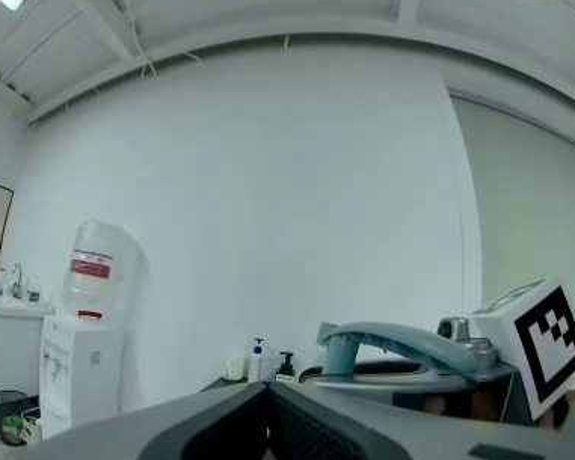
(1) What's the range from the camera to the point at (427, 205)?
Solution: 95 centimeters, roughly.
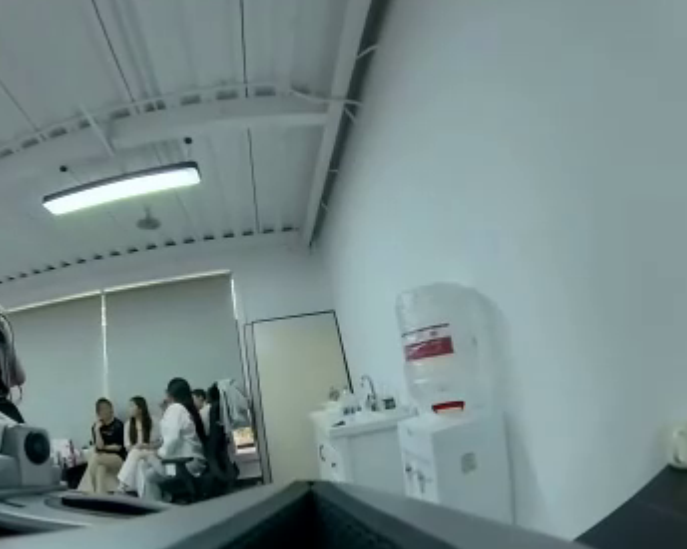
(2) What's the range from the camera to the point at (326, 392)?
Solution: 294 centimeters, roughly.
